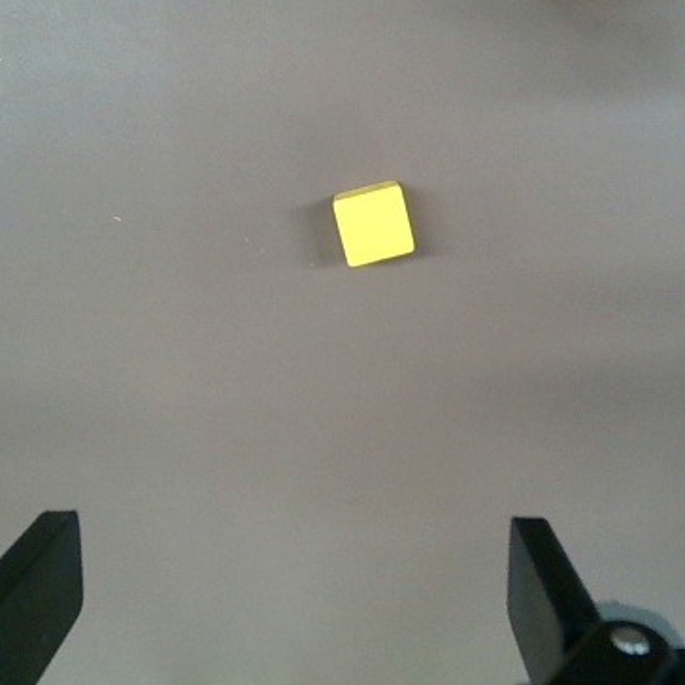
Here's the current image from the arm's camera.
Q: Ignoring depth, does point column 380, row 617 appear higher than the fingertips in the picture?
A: No.
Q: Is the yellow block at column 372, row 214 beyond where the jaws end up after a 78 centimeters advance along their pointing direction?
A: No.
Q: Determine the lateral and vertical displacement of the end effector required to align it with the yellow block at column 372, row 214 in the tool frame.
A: 0.030 meters to the right / 0.057 meters up.
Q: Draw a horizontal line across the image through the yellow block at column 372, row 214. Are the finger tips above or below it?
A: Below.
